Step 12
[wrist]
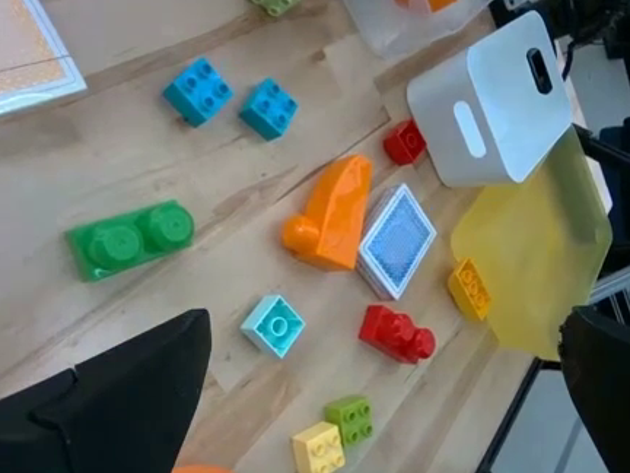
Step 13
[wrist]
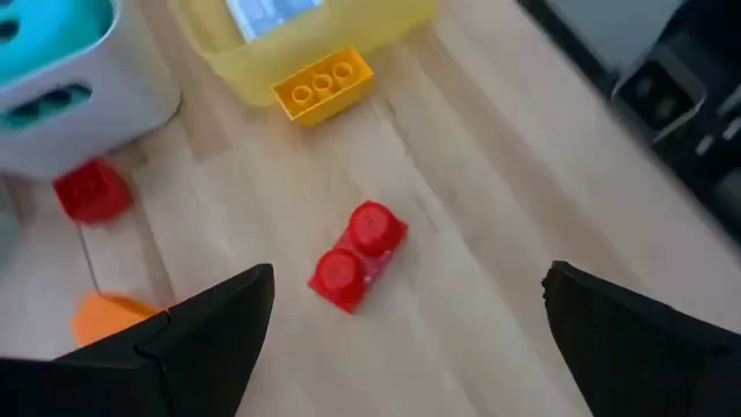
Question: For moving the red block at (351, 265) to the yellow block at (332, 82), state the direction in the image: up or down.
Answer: up

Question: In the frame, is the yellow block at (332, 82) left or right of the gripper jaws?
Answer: left

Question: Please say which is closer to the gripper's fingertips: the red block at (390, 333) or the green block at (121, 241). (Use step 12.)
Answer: green block

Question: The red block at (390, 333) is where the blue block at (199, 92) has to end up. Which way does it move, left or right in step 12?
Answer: right

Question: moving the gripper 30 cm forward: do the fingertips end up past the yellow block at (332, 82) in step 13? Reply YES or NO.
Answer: YES

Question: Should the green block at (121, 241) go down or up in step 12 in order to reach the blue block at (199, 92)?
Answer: up

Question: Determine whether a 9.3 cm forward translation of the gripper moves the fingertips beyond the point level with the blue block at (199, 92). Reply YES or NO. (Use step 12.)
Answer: NO

